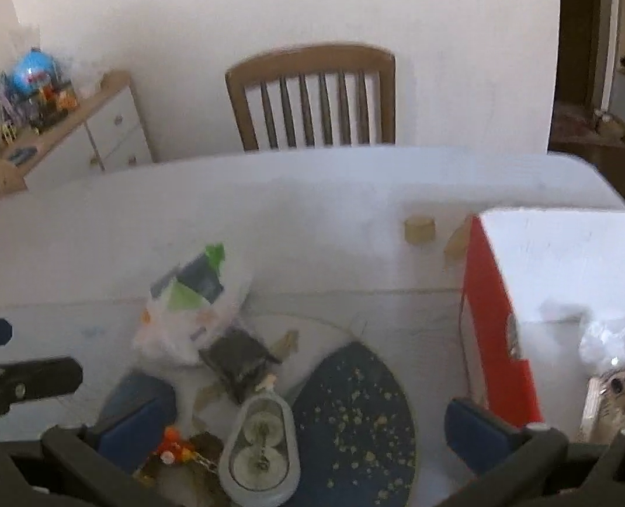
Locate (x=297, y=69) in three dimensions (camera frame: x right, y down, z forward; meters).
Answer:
(-0.041, -0.509, 1.123)

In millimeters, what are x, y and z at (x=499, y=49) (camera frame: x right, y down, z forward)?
(547, -618, 1106)

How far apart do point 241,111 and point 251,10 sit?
30.5 cm

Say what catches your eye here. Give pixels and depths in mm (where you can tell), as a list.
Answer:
- red box (493, 345): 232 mm
- dark blue speckled mat (356, 421): 288 mm
- foil packet (621, 398)
- grey oval case (262, 453): 255 mm
- dark crumpled wrapper (239, 357): 314 mm

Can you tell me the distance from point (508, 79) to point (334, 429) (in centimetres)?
124.2

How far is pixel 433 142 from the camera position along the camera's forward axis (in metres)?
1.320

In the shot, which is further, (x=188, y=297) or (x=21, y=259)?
(x=21, y=259)

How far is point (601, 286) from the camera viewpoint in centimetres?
29.8

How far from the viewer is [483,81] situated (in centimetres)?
117.7

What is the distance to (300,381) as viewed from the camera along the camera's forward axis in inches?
12.62

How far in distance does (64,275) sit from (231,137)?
3.154 ft

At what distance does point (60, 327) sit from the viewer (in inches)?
15.83

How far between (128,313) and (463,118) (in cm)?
118.2

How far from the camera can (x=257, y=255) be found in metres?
0.447

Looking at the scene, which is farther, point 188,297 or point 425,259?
point 425,259

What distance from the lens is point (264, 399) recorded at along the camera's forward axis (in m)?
0.289

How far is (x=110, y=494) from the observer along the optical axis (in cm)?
5.8

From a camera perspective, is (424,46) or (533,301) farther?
(424,46)
